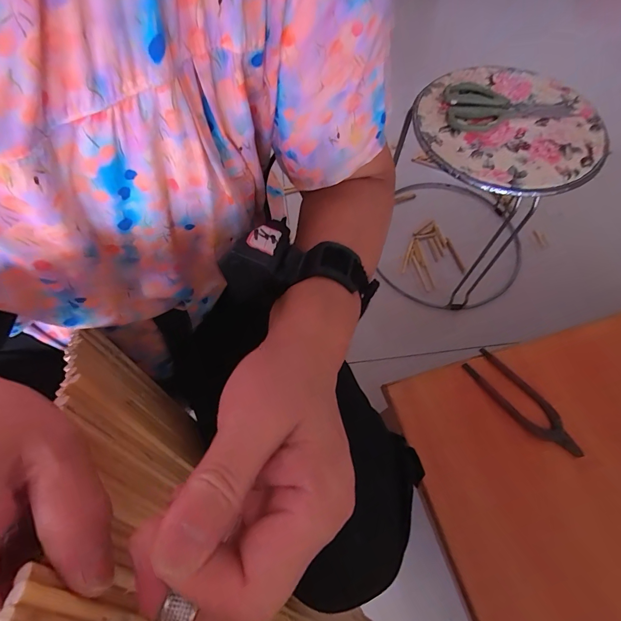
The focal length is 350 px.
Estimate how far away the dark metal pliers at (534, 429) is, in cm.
44.2
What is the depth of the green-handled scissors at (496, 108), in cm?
57.1
